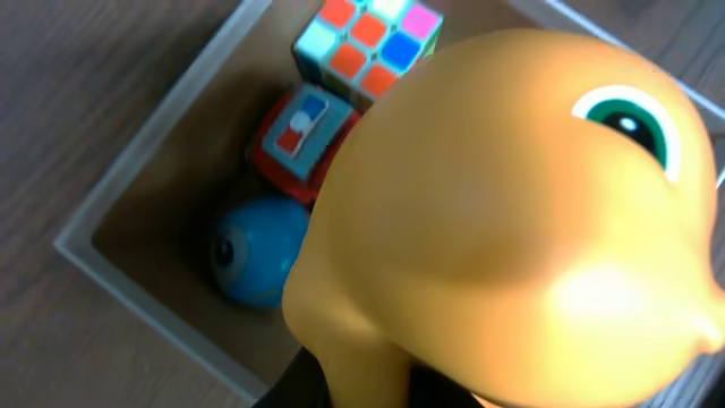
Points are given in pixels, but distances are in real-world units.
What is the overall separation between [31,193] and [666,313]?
31.9cm

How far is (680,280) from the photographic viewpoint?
0.063 meters

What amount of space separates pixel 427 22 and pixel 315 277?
15.0cm

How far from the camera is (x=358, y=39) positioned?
0.178m

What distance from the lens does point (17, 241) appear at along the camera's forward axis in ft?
0.759

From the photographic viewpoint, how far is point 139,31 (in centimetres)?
24.5

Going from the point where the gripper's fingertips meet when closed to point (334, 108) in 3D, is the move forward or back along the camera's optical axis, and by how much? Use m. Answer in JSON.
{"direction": "forward", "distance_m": 0.074}

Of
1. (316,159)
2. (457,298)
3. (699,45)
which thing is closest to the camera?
(457,298)

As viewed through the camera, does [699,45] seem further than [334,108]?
Yes

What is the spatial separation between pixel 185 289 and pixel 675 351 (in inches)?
6.57

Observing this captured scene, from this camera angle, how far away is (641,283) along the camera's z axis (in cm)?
6.0

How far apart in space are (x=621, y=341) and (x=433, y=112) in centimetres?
5.0

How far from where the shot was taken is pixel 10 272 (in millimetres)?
230

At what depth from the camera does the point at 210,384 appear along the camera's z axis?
22.4cm

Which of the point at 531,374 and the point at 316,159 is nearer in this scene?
the point at 531,374

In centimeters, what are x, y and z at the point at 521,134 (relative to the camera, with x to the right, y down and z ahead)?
(2.7, -1.2, 6.3)

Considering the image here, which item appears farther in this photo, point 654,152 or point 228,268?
point 228,268

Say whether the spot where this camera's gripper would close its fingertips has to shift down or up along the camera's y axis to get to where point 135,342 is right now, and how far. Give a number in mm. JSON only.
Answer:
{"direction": "down", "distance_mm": 52}

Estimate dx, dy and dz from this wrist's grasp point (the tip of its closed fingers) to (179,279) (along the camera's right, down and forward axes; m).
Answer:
(-0.084, 0.000, 0.071)

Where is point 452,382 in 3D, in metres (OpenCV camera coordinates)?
(0.014, 0.029, 0.060)

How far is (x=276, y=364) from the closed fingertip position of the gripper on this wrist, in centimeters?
8.0

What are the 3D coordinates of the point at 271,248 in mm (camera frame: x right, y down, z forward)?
(-45, 21, 176)

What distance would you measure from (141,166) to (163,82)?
0.129 m

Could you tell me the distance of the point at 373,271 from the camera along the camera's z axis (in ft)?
0.219

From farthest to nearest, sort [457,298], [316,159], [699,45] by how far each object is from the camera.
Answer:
[699,45] → [316,159] → [457,298]

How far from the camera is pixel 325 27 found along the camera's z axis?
0.590ft

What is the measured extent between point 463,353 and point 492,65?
52 millimetres
